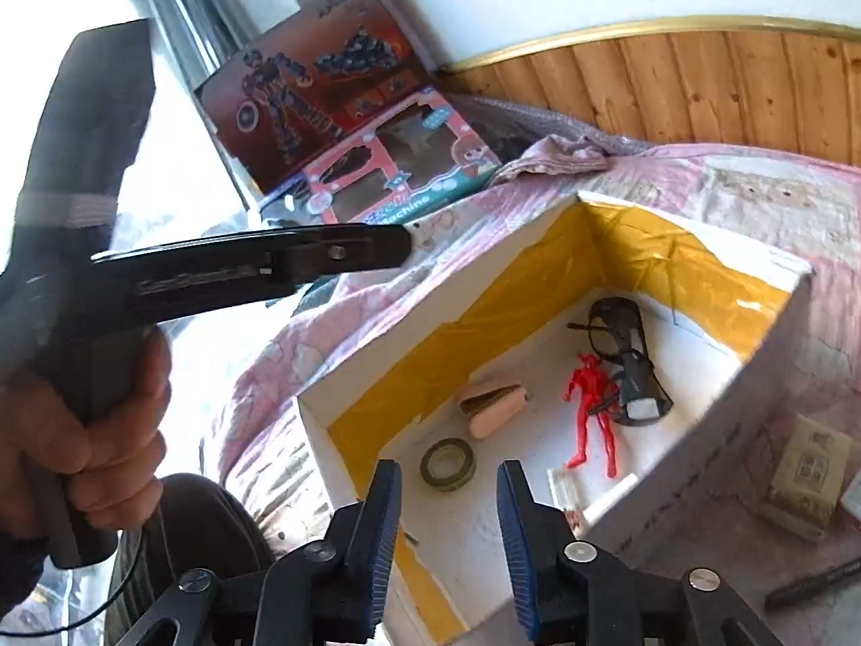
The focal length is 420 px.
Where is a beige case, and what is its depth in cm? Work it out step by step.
Location: (494, 411)
Edges: (469, 418), (518, 383)
Apparent size = √((518 - 469)² + (418 - 383)²) = 60 px
Actual size ≈ 5.1 cm
Distance = focal length × actual size / apparent size = 420 × 5.1 / 60 = 35.7 cm
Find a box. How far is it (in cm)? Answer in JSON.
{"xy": [707, 451], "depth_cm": 17.5}
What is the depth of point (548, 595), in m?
0.069
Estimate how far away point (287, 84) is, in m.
0.683
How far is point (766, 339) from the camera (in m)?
0.164
